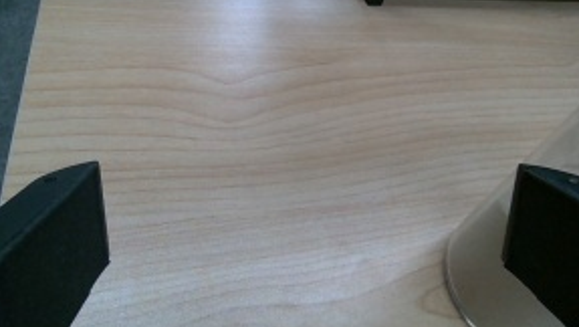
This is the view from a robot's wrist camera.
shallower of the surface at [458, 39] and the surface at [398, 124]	The surface at [398, 124].
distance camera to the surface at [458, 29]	11.0 inches.
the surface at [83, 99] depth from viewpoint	7.4 inches.
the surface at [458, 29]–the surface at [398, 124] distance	4.2 inches.
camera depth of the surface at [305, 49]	9.4 inches.
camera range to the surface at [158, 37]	8.7 inches.
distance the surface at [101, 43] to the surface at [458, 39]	8.1 inches.
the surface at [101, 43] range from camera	8.3 inches.
